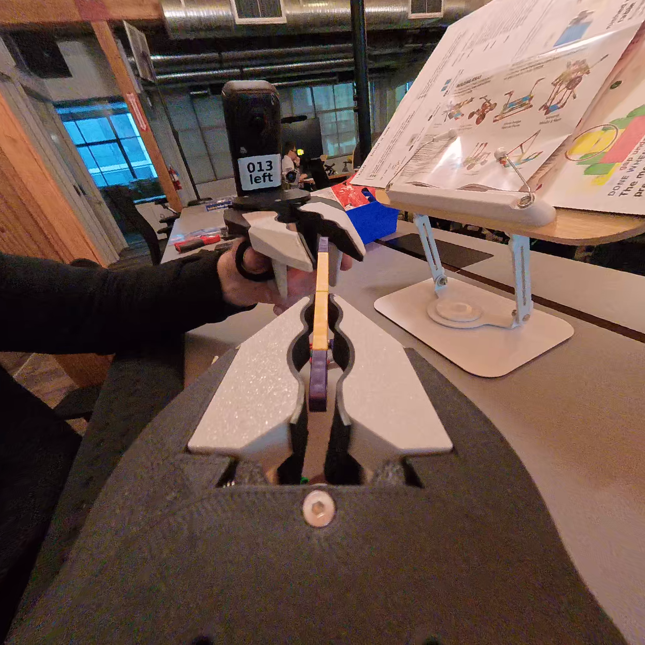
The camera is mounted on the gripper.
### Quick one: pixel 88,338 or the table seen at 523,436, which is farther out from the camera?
Probably pixel 88,338.

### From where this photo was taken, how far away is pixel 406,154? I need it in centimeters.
Somewhere near 39.5cm.

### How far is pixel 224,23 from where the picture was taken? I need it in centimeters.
That's 345.5cm.

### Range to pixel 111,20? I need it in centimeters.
That's 342.5cm.

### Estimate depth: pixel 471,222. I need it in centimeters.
It's 27.9cm away.

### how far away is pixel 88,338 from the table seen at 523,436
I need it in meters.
That's roughly 0.506m.

